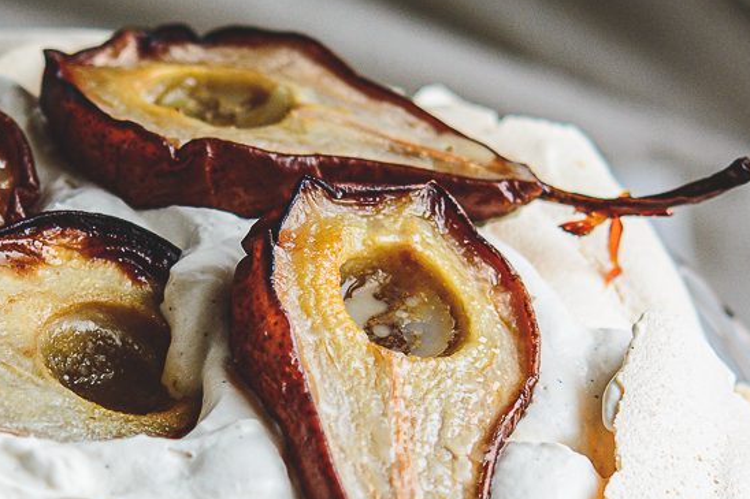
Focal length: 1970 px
**Longest side of the roasted pear half at column 282, row 129 — how long, in mm? Leave out the unit.**
114

**Need depth of the roasted pear half at column 282, row 129 from the camera. Measure in mm. Leave out the unit.**
318

